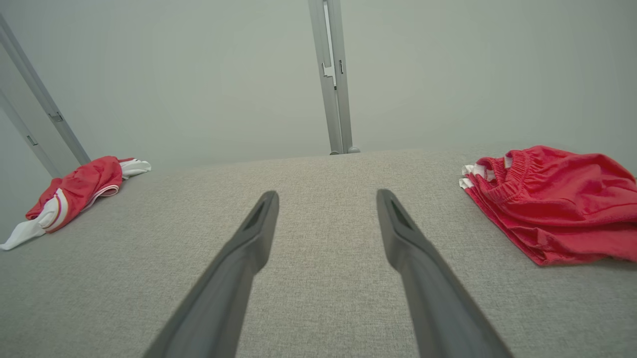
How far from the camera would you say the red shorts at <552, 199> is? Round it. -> about 22 centimetres
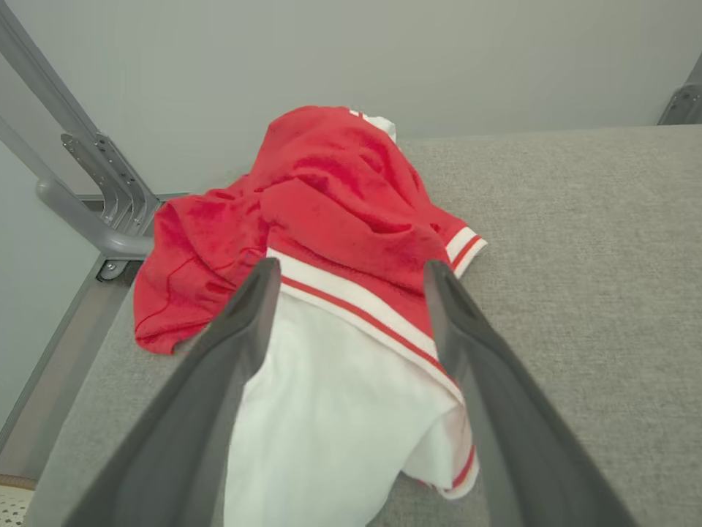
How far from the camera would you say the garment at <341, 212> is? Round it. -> about 17 centimetres
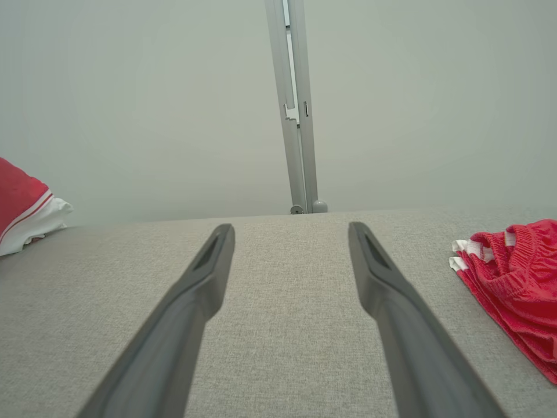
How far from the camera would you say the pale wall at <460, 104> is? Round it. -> about 63 centimetres
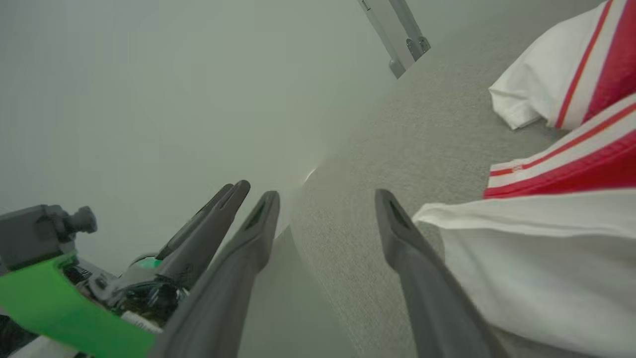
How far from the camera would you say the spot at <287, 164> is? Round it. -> about 86 centimetres
